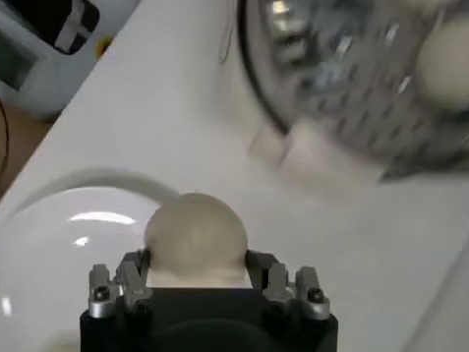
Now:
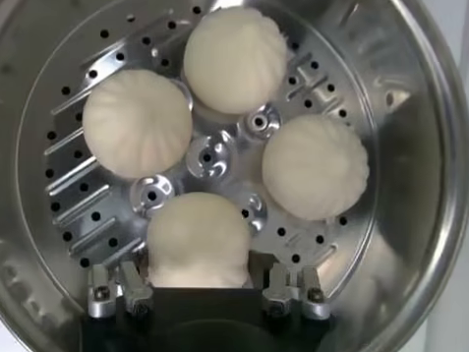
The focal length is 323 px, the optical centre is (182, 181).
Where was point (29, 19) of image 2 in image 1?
out of view
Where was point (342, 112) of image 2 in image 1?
out of view
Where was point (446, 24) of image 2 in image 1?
out of view
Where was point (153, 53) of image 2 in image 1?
out of view
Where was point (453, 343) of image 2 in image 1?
out of view
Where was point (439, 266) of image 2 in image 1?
out of view
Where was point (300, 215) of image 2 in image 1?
[441, 88]
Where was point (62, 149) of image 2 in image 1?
out of view
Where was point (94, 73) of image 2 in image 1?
out of view
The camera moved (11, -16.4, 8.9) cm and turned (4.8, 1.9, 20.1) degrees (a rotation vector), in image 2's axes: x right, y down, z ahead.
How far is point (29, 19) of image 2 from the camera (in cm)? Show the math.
Match in image 1: out of view, so can't triangulate
Depth ≈ 19.9 cm
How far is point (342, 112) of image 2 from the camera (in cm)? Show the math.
Match in image 1: out of view, so can't triangulate
Depth ≈ 25.9 cm
